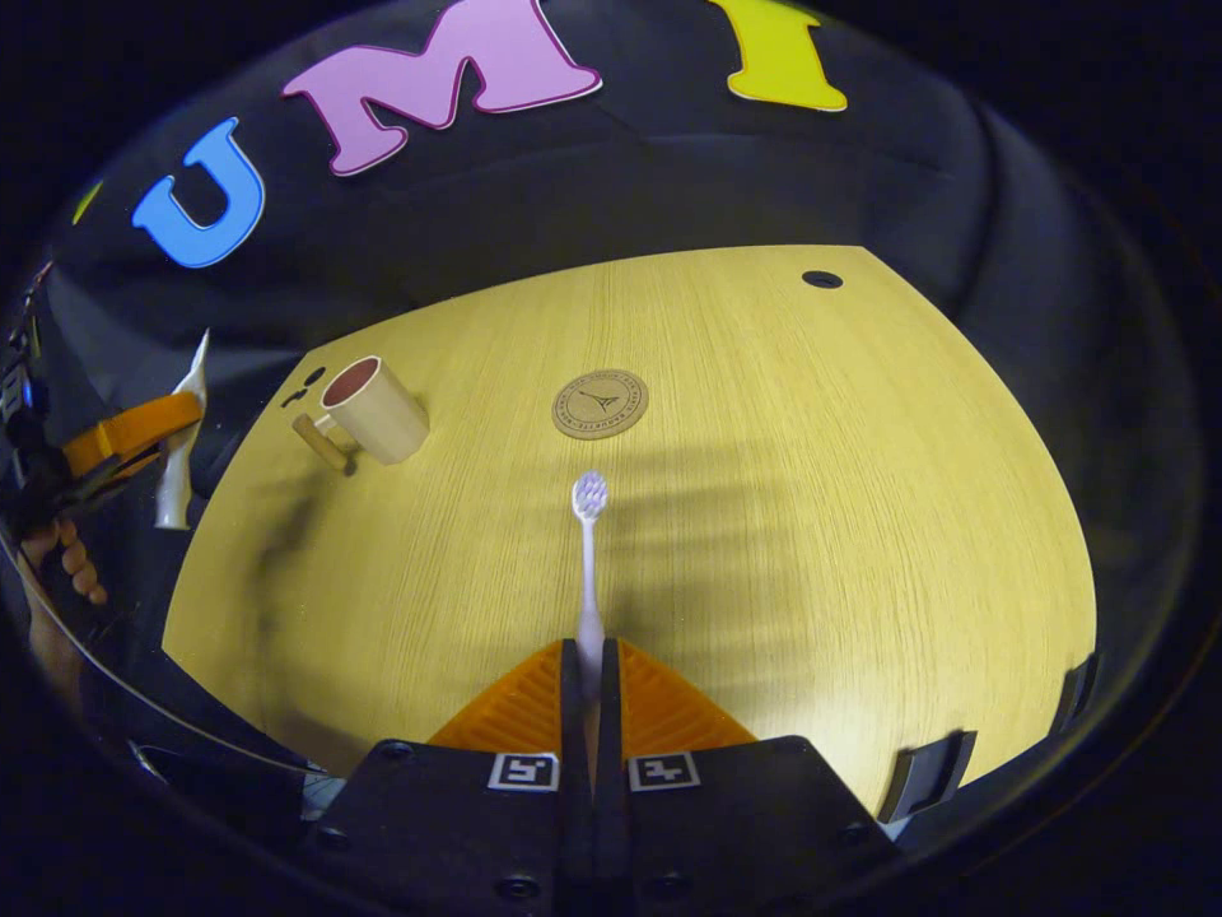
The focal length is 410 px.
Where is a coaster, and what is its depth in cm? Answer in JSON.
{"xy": [600, 404], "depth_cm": 38.0}
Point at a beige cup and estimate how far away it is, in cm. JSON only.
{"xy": [374, 406], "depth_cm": 34.6}
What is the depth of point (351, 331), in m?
0.657
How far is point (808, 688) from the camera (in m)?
0.184
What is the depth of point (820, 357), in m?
0.341
